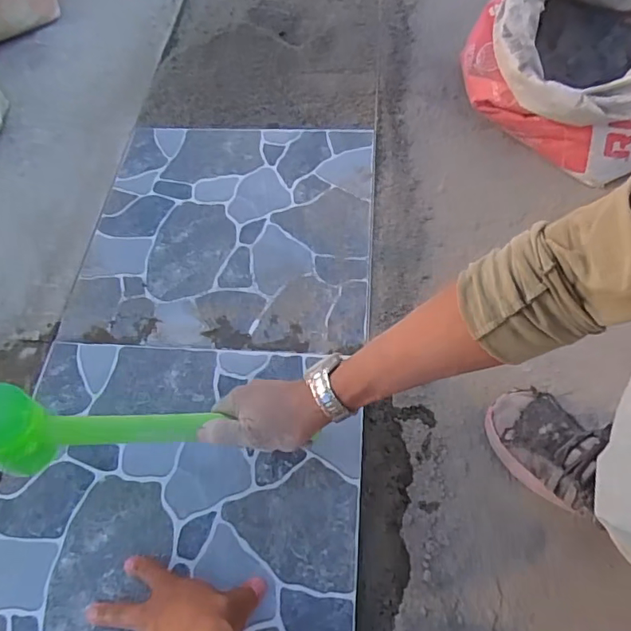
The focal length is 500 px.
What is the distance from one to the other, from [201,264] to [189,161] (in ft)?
0.66

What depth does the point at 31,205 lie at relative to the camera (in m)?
0.74

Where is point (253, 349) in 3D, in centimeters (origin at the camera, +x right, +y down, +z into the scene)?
(-7.7, 4.2, 62.0)

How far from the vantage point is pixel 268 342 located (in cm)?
62.3

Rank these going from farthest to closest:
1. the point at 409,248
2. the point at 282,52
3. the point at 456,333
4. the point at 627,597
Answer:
the point at 282,52 > the point at 409,248 > the point at 627,597 > the point at 456,333

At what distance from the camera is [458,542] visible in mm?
523

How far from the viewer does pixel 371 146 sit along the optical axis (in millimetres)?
773

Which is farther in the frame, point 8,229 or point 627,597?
point 8,229

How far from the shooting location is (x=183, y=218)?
0.73 metres

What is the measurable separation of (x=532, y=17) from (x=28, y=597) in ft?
2.99

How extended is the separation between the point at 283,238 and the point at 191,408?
0.874 ft

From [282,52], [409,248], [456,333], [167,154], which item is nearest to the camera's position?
[456,333]

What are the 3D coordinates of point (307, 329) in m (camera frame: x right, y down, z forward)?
(-0.010, 0.018, 0.630)

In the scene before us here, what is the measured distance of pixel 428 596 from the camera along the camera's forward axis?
0.49m

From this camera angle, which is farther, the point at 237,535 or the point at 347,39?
the point at 347,39

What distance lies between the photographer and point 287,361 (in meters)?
0.61

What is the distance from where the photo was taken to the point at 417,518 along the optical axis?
1.750 ft

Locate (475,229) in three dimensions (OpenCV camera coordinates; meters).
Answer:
(0.233, -0.126, 0.726)

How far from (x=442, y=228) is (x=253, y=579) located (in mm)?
516

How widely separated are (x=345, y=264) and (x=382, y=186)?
153 mm

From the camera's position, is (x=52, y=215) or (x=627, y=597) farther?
(x=52, y=215)

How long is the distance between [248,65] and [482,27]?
1.268ft

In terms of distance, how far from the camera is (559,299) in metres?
0.35
